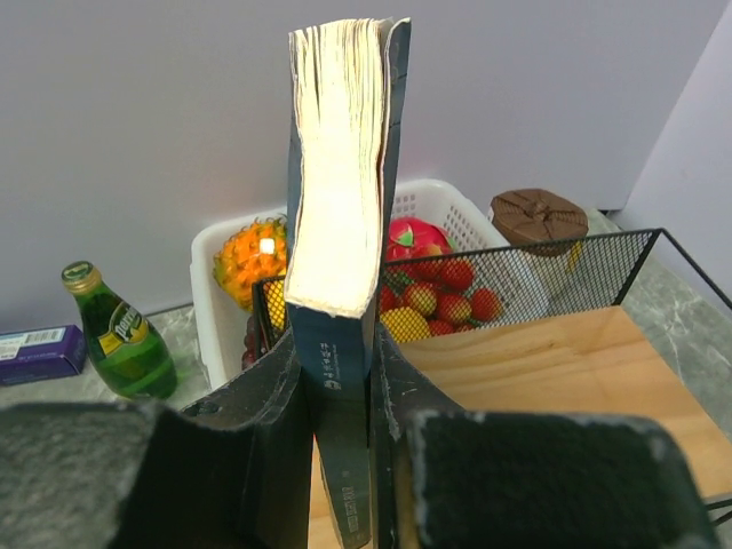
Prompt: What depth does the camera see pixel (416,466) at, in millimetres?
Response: 33 millimetres

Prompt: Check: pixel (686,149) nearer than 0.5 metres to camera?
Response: no

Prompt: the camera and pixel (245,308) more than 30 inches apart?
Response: no

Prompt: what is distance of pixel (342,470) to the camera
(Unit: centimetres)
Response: 13.6 centimetres

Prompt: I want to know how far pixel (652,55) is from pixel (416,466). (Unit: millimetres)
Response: 703 millimetres

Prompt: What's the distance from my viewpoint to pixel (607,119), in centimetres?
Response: 61.5 centimetres

